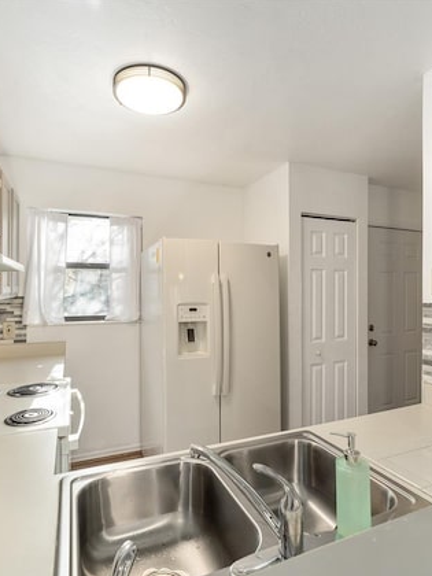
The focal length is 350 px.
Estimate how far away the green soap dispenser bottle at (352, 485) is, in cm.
83.0
